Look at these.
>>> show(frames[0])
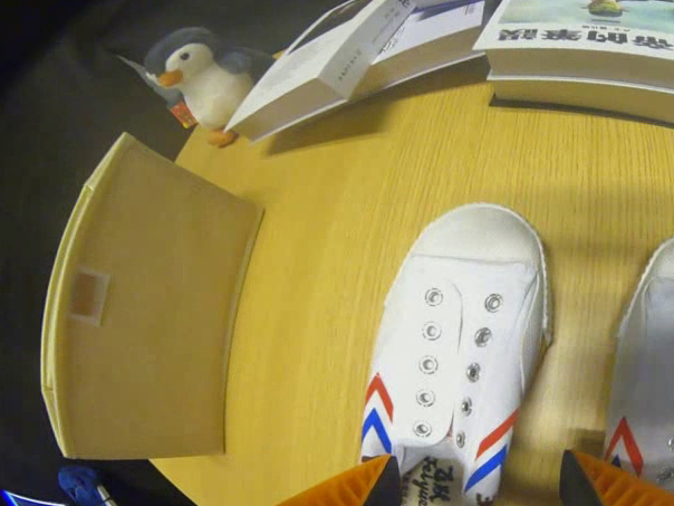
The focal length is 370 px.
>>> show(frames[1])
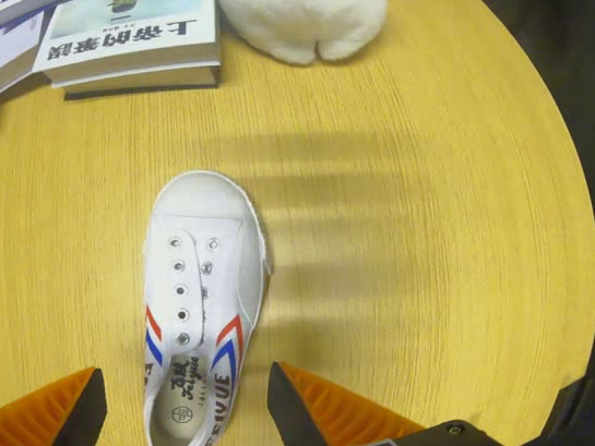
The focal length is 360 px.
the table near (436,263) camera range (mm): 283
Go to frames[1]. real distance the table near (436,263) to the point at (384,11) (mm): 243
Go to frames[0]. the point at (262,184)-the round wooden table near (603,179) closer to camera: round wooden table near (603,179)
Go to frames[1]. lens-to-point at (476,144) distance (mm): 305
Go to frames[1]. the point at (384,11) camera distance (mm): 254
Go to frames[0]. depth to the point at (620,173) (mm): 174
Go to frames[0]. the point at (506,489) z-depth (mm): 145
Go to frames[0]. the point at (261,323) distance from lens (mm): 310
